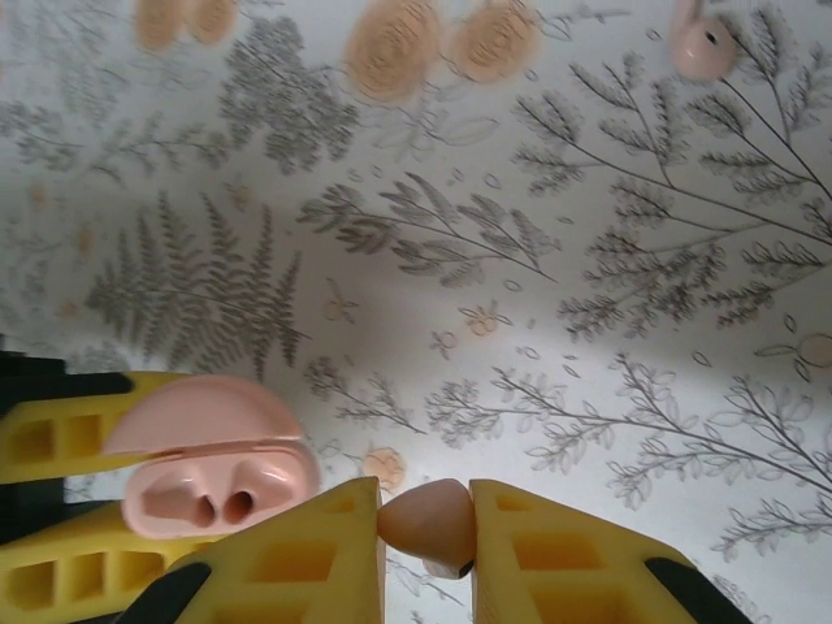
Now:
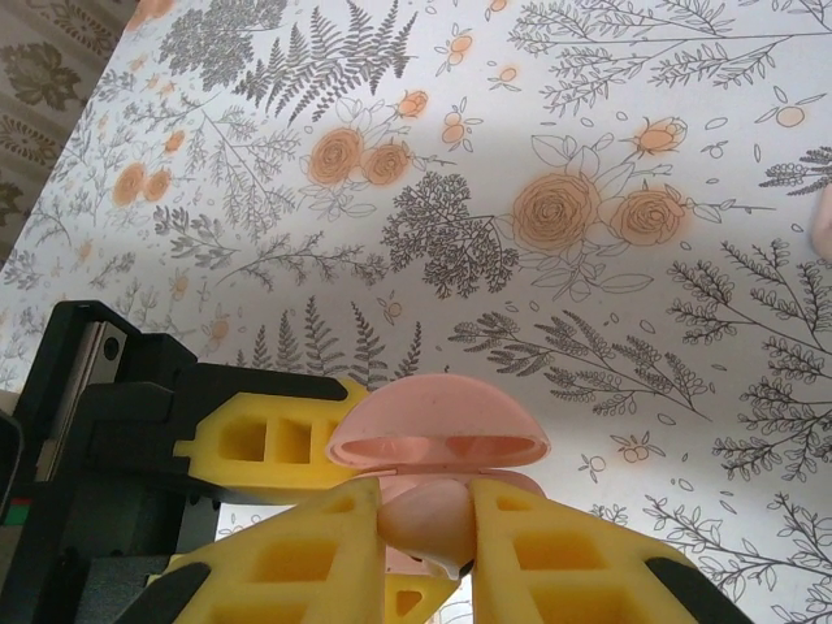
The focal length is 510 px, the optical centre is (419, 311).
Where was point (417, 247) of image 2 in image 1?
[257, 117]
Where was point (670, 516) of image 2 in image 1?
[517, 387]
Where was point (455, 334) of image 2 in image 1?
[303, 215]
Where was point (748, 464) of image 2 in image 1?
[592, 325]
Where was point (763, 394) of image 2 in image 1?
[610, 246]
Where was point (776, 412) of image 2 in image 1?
[622, 265]
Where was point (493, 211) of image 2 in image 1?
[328, 60]
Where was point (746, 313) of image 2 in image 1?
[595, 153]
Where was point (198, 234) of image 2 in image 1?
[41, 132]
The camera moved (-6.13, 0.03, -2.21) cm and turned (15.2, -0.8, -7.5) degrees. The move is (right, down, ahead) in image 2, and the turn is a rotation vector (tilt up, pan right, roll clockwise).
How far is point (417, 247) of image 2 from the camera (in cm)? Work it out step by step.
In image 1: (257, 117)
Lens distortion: small
Corrected for the turn = (257, 117) rotated by (-15.2, 0.8, 7.5) degrees = (291, 244)
Shift in x = 291 − 417 = -126 px
Pixels from centre = 291 − 419 = -128 px
Depth = (focal length × move right − pixels from centre × move ahead) / shift = (510 × (-6.13) − (-128) × (-2.21)) / (-126) = (-3126.3 − 282.88) / (-126) = -3409.18 / (-126) = 27.1 cm
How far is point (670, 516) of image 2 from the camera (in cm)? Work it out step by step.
In image 1: (517, 387)
Lens distortion: small
Corrected for the turn = (517, 387) rotated by (-15.2, 0.8, 7.5) degrees = (512, 549)
Shift in x = 512 − 670 = -158 px
Pixels from centre = 512 − 419 = 93 px
Depth = (focal length × move right − pixels from centre × move ahead) / shift = (510 × (-6.13) − 93 × (-2.21)) / (-158) = (-3126.3 − (-205.53)) / (-158) = -2920.77 / (-158) = 18.5 cm
